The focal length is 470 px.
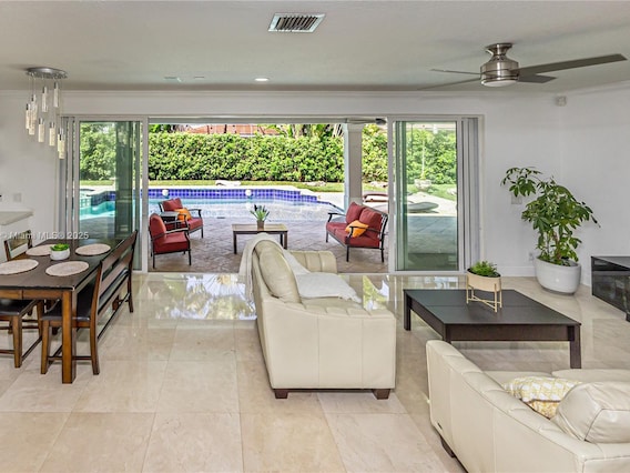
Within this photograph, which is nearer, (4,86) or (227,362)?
(227,362)

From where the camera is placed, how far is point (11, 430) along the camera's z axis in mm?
2524

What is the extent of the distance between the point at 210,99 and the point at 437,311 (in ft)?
13.8

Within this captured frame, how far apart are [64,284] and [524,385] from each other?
2.77 m

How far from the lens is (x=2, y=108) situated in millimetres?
6023

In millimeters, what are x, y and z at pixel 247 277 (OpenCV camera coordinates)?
(-579, 349, 4052)

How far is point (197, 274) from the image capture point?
21.3 feet

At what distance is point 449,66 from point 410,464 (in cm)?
378

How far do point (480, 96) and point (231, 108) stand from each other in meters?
3.33

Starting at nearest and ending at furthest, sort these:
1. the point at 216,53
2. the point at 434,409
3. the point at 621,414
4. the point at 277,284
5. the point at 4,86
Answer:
1. the point at 621,414
2. the point at 434,409
3. the point at 277,284
4. the point at 216,53
5. the point at 4,86

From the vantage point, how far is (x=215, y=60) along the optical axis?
4374 mm

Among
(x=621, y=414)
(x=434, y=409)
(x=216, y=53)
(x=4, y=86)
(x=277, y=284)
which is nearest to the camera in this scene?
(x=621, y=414)

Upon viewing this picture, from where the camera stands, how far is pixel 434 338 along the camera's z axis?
4176 millimetres

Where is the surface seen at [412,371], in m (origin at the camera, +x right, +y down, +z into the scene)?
(0.70, 0.98, 3.45)

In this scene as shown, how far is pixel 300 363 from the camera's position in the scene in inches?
114

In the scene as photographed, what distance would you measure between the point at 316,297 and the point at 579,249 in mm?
4244

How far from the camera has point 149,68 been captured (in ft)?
15.3

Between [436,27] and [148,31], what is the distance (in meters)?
2.10

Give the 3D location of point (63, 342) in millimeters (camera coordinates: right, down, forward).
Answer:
(-1679, 708, 3108)

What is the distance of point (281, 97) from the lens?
6.21m

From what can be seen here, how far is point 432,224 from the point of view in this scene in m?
6.67

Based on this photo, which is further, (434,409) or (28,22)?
(28,22)
